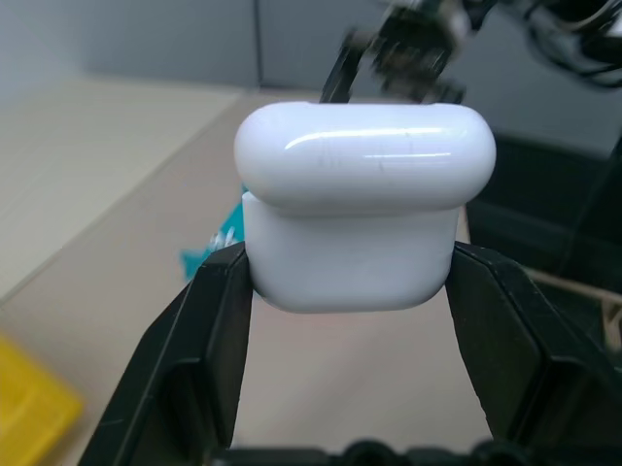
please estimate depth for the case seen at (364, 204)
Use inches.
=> Around 2.9 in.
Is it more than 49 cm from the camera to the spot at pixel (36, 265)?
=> no
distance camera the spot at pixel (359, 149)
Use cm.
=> 7.0 cm.
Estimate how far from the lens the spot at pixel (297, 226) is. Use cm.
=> About 8.1 cm from the camera.
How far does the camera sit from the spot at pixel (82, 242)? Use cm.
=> I'd say 36.4 cm.
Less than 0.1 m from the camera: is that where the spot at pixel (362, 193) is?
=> yes
